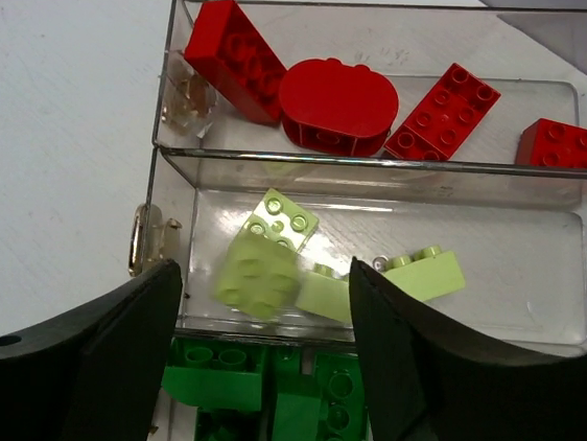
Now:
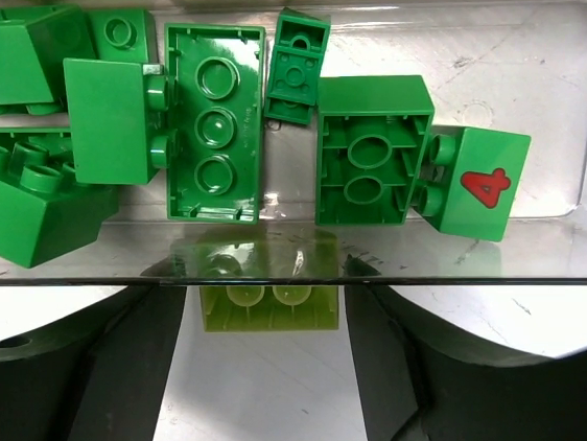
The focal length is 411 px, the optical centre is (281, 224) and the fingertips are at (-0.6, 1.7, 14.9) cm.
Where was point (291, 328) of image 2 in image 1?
out of view
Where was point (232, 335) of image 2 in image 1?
out of view
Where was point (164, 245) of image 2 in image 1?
out of view
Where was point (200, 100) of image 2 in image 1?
[329, 397]
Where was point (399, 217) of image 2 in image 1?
out of view
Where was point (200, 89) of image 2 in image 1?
[331, 391]
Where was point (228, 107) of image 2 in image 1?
[345, 403]
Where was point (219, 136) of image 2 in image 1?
[338, 422]
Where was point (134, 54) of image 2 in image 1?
[291, 365]
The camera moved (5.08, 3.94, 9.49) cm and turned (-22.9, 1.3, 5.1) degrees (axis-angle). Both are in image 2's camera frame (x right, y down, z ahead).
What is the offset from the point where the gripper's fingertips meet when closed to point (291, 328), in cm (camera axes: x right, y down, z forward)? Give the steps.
Same point in image 1: out of view, so can't triangulate
Depth by eye ≈ 14.2 cm
Right of the camera = (x - centre x) * depth / focal length = (291 - 281) * 14.2 / 411 = 0.3 cm
Down from the camera = (y - centre y) * depth / focal length = (328 - 224) * 14.2 / 411 = 3.6 cm
Offset = (right, down, depth) - fingertips = (0.3, 3.6, 14.2) - (-0.6, 1.7, 14.9) = (0.9, 1.9, -0.7) cm
Between the fingers? yes
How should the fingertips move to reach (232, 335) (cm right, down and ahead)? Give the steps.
Same point in image 1: out of view, so can't triangulate
Depth by eye ≈ 16.8 cm
Right of the camera = (x - centre x) * depth / focal length = (232 - 281) * 16.8 / 411 = -2.0 cm
Down from the camera = (y - centre y) * depth / focal length = (335 - 224) * 16.8 / 411 = 4.5 cm
Offset = (right, down, depth) - fingertips = (-2.0, 4.5, 16.8) - (-0.6, 1.7, 14.9) = (-1.4, 2.8, 1.9) cm
Between the fingers? no
